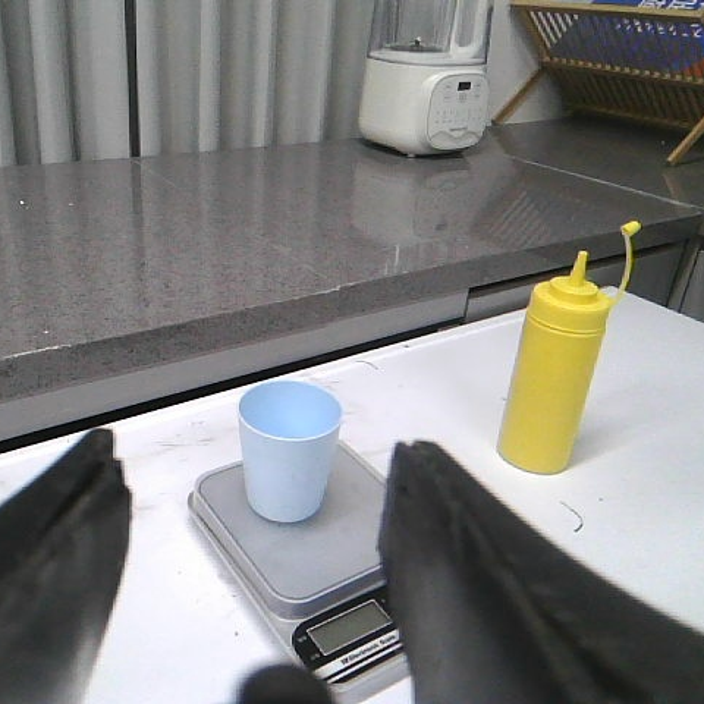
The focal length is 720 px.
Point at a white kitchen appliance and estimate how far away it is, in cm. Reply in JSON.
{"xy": [426, 94], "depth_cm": 127.2}
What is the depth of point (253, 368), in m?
0.777
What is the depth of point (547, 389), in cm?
61.9
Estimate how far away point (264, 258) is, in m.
0.851
